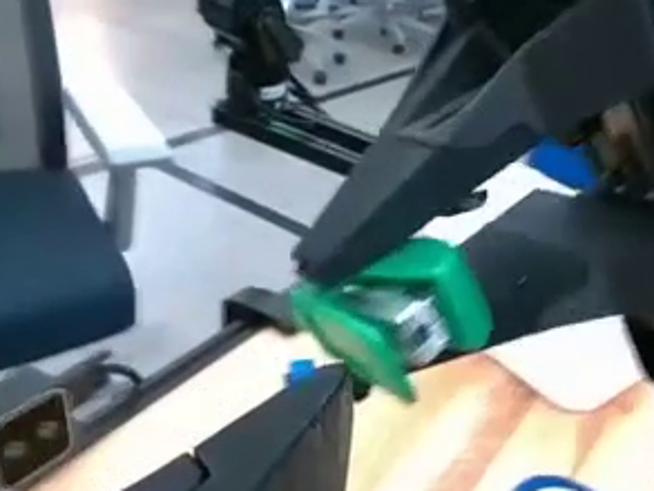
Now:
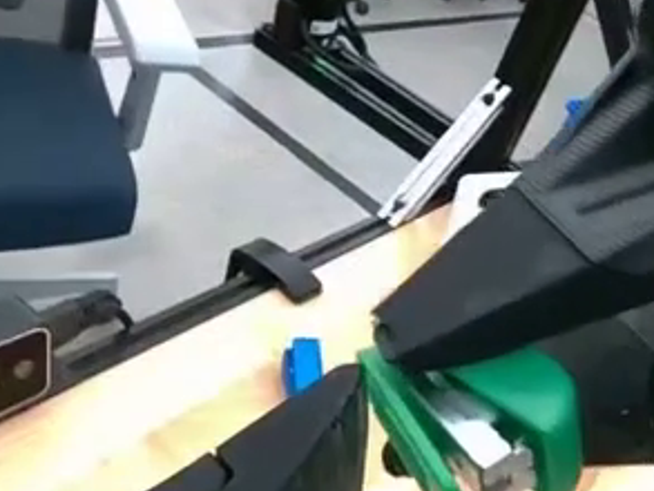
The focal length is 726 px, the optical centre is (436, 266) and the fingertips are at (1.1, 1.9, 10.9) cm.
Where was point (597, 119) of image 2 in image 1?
[431, 69]
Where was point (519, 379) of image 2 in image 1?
[413, 257]
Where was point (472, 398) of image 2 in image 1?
[383, 287]
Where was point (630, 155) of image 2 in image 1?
[463, 86]
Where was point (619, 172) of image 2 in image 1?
[457, 98]
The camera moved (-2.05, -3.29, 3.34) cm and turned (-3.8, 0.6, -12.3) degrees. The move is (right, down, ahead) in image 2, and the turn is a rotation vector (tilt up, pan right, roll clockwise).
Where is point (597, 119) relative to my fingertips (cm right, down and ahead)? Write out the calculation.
In image 1: (431, 69)
Lens distortion: small
With the camera's turn undone = (431, 69) rotated by (3.8, -0.6, 12.3) degrees = (471, 19)
Parallax in x = 471 - 597 = -126 px
Pixels from centre = 471 - 436 = 35 px
Depth = (focal length × move right - pixels from centre × move ahead) / parallax = (726 × (-2.05) - 35 × 3.34) / (-126) = (-1488.3 - 116.9) / (-126) = -1605.2 / (-126) = 12.7 cm
Right of the camera = (x - centre x) × depth / focal length = (597 - 436) × 12.7 / 726 = 2.8 cm
Down from the camera = (y - centre y) × depth / focal length = (119 - 266) × 12.7 / 726 = -2.6 cm
From the fingertips = (right, down, depth) - fingertips = (2.8, -2.6, 12.7) - (1.1, 1.9, 10.9) = (1.7, -4.5, 1.8) cm
Is that point where the fingertips would close? no
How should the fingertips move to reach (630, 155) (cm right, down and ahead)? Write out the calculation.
In image 1: (463, 86)
Lens distortion: small
With the camera's turn undone = (463, 86) rotated by (3.8, -0.6, 12.3) degrees = (499, 44)
Parallax in x = 499 - 630 = -131 px
Pixels from centre = 499 - 436 = 63 px
Depth = (focal length × move right - pixels from centre × move ahead) / parallax = (726 × (-2.05) - 63 × 3.34) / (-131) = (-1488.3 - 210.42) / (-131) = -1698.72 / (-131) = 13.0 cm
Right of the camera = (x - centre x) × depth / focal length = (630 - 436) × 13.0 / 726 = 3.5 cm
Down from the camera = (y - centre y) × depth / focal length = (155 - 266) × 13.0 / 726 = -2.0 cm
From the fingertips = (right, down, depth) - fingertips = (3.5, -2.0, 13.0) - (1.1, 1.9, 10.9) = (2.4, -3.9, 2.1) cm
Is that point where the fingertips would close? no
